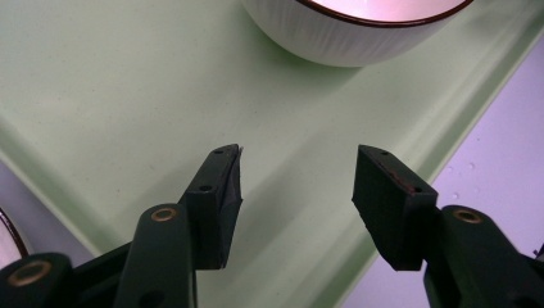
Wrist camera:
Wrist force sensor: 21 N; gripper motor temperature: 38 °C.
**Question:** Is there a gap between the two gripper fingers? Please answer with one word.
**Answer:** Yes

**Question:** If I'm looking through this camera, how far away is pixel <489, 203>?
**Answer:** 219 mm

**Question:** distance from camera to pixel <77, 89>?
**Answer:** 192 mm

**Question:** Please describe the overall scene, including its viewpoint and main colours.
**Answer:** The photo looks down past the black fingers of a gripper towards a pale green tray. The tray rests on a light purple surface, and items with dark brown rims are partly visible at the edges of the view.

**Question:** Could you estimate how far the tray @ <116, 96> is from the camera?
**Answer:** 194 mm

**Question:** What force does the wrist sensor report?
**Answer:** The wrist sensor reports a force of 21 N.

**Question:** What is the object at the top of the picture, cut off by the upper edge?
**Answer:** It is a whitish bowl with a dark brown rim and a pink interior.

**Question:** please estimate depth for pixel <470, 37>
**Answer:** 244 mm

